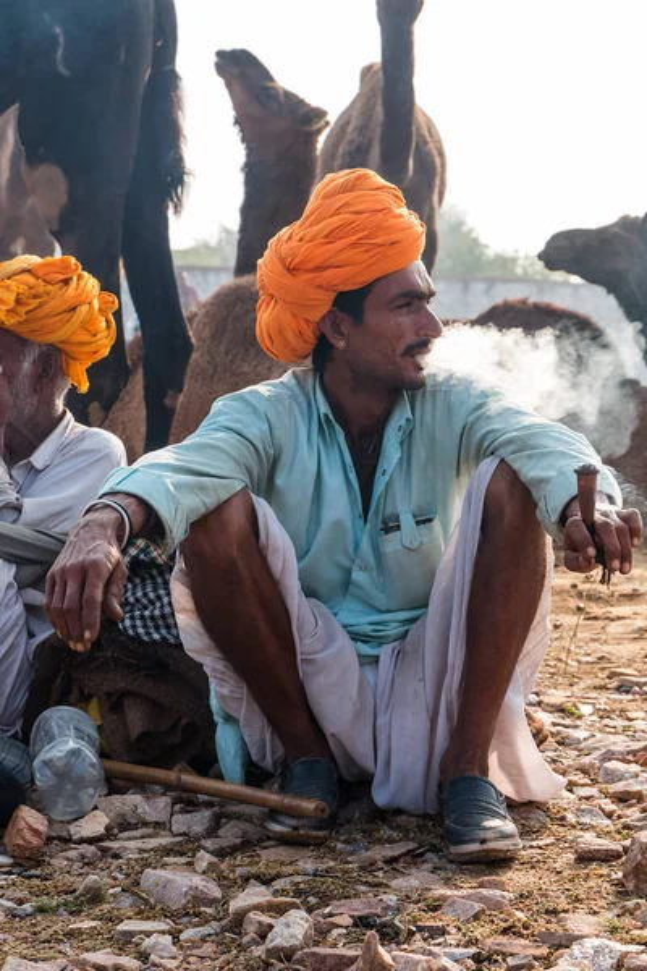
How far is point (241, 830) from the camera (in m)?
3.027
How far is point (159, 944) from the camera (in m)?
2.342
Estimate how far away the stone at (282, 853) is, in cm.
290.4
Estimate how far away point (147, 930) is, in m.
2.420
